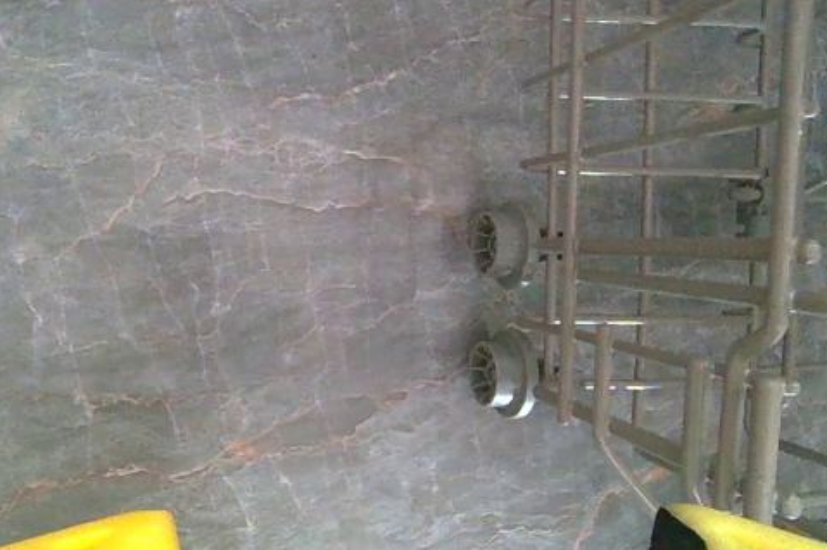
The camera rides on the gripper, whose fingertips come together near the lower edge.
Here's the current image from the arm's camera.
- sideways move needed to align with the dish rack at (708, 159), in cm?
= right: 14.2
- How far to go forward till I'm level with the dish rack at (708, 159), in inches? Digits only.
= 10.0
